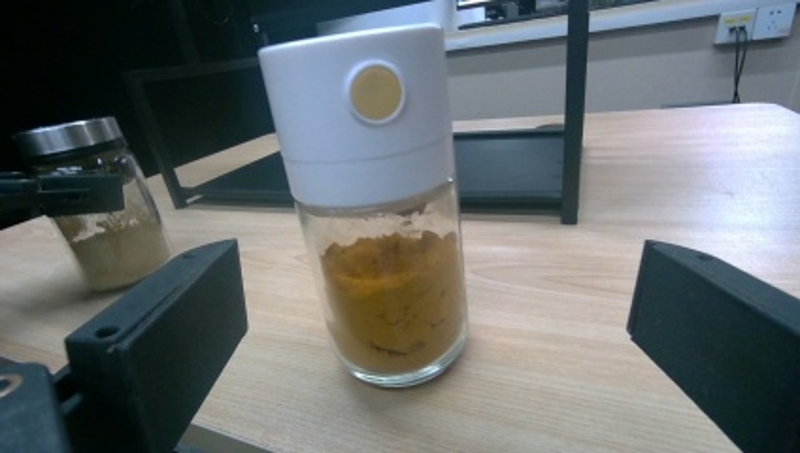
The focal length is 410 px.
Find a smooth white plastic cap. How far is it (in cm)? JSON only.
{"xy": [357, 83], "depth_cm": 11.3}
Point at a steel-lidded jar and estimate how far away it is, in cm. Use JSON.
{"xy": [117, 242], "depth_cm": 28.1}
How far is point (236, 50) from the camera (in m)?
1.559
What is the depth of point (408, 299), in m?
0.146
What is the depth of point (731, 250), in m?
0.227
